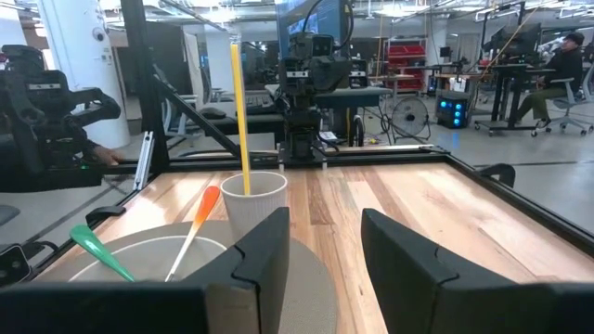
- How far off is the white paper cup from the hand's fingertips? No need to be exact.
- 244 millimetres
